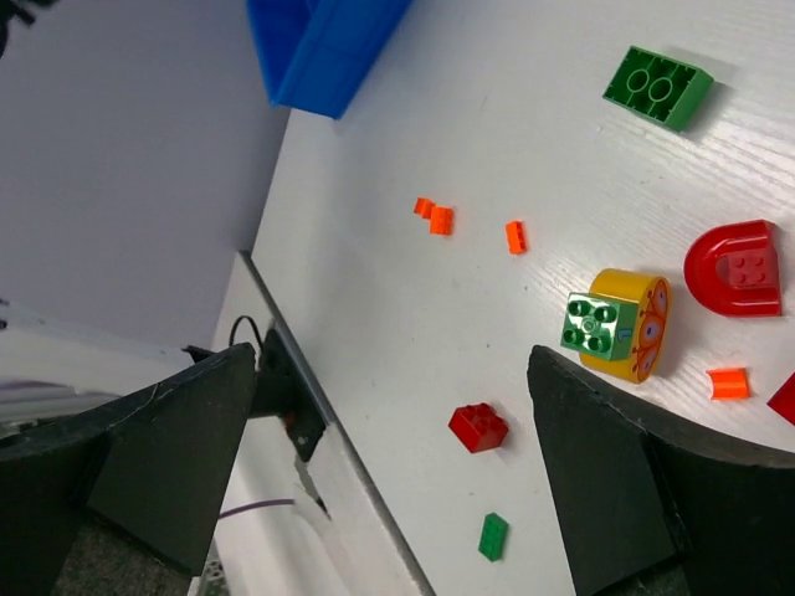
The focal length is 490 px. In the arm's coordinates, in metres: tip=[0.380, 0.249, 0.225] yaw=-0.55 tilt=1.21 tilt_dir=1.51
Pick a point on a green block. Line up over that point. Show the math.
Green block: at (658, 87)
Spot straight below the gripper: (684, 348)
Error right in the image ~ 0.002 m
Error up in the image ~ 0.148 m
Image right, in the arm's axes = (cos(yaw), sin(yaw)) = (cos(-0.55), sin(-0.55)) = (0.853, -0.523)
Image up, in the arm's axes = (-sin(yaw), cos(yaw)) = (0.523, 0.853)
Move = error right * image right + error up * image up = 0.002 * (0.853, -0.523) + 0.148 * (0.523, 0.853) = (0.079, 0.125) m
Target = tip + move = (0.380, 0.249) + (0.079, 0.125) = (0.459, 0.374) m
Length of the move = sqrt(0.079**2 + 0.125**2) = 0.148 m
Lined up already (within 0.02 m)? 0.148 >= 0.02, so no
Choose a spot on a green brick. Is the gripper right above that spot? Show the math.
Green brick: at (495, 527)
Spot straight below the gripper: (684, 348)
Error right in the image ~ -0.142 m
Error up in the image ~ -0.139 m
Image right, in the arm's axes = (cos(yaw), sin(yaw)) = (cos(-0.55), sin(-0.55)) = (0.853, -0.523)
Image up, in the arm's axes = (-sin(yaw), cos(yaw)) = (0.523, 0.853)
Move = error right * image right + error up * image up = -0.142 * (0.853, -0.523) + (-0.139) * (0.523, 0.853) = (-0.194, -0.044) m
Target = tip + move = (0.380, 0.249) + (-0.194, -0.044) = (0.186, 0.205) m
Length of the move = sqrt((-0.194)**2 + (-0.044)**2) = 0.199 m
Lined up (within 0.02 m)? 0.199 >= 0.02, so no
